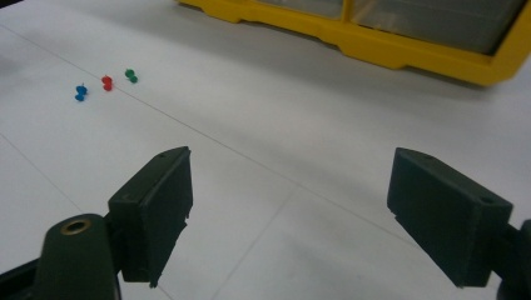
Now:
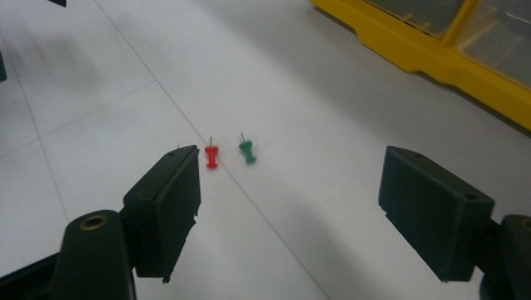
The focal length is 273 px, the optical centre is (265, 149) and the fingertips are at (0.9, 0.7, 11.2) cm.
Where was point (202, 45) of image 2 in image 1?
[97, 36]
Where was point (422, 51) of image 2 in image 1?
[233, 5]
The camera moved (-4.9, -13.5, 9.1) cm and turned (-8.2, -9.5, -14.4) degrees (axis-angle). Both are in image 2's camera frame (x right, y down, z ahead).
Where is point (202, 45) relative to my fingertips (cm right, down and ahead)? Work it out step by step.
Same point in image 1: (97, 36)
Lens distortion: small
Without the rotation = (97, 36) rotated by (8.2, 9.5, 14.4) degrees = (180, -36)
Disparity in y = -36 - 45 = -81 px
Pixels from centre = -36 - 149 = -185 px
Depth = (focal length · move down - pixels from centre · move ahead) / disparity = (273 · (-13.5) - (-185) · 9.1) / (-81) = (-3685.5 - (-1683.5)) / (-81) = -2002 / (-81) = 24.7 cm
Right of the camera = (x - centre x) · depth / focal length = (202 - 265) · 24.7 / 273 = -5.7 cm
Down from the camera = (y - centre y) · depth / focal length = (45 - 149) · 24.7 / 273 = -9.4 cm
From the fingertips = (right, down, depth) - fingertips = (-5.7, -9.4, 24.7) - (0.9, 0.7, 11.2) = (-6.6, -10.1, 13.5) cm
Would the fingertips close on that exact spot? no
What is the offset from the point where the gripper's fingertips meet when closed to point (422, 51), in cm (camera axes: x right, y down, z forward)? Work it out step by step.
Same point in image 1: (233, 5)
Lens distortion: small
Without the rotation = (233, 5) rotated by (8.2, 9.5, 14.4) degrees = (323, -48)
Disparity in x = 323 - 422 = -99 px
Pixels from centre = 323 - 265 = 58 px
Depth = (focal length · move right - pixels from centre · move ahead) / disparity = (273 · (-4.9) - 58 · 9.1) / (-99) = (-1337.7 - 527.8) / (-99) = -1865.5 / (-99) = 18.8 cm
Right of the camera ≈ 10.9 cm
Down from the camera ≈ -6.9 cm
From the fingertips = (right, down, depth) - fingertips = (10.9, -6.9, 18.8) - (0.9, 0.7, 11.2) = (10.0, -7.6, 7.6) cm
Would the fingertips close on that exact spot? no
